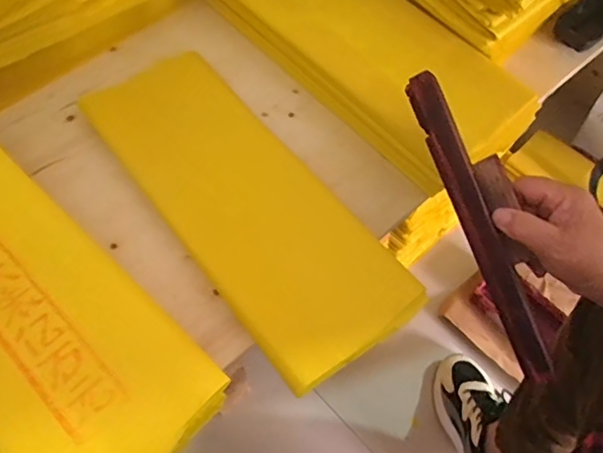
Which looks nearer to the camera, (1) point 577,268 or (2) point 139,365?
(2) point 139,365

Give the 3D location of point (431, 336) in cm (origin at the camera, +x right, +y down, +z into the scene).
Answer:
(21.6, 18.4, 87.0)

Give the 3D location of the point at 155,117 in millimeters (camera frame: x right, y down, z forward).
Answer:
(-143, -106, 524)

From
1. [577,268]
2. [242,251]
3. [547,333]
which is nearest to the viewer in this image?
[577,268]

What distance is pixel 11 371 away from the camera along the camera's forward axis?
0.328m

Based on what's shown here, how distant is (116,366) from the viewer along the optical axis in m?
0.333

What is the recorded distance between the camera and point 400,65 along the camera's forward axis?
0.542 m

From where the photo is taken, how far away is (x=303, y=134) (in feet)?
1.822

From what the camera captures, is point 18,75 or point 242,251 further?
point 18,75

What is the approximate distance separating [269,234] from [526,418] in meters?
0.377

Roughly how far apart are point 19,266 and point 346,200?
28.8 cm

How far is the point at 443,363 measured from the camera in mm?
826

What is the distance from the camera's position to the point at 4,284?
362 mm

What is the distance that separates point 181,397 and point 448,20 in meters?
0.450

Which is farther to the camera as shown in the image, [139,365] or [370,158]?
[370,158]

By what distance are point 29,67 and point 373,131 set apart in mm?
410

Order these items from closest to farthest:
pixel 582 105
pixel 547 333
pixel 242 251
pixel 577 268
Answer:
pixel 577 268 → pixel 242 251 → pixel 547 333 → pixel 582 105

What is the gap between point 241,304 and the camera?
0.429 meters

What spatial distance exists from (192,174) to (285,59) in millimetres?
180

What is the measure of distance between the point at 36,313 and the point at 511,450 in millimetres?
556

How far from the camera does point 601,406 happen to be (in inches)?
19.52

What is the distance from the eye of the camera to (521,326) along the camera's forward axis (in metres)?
0.411

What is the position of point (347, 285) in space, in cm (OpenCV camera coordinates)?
(3.8, 5.0, 43.4)
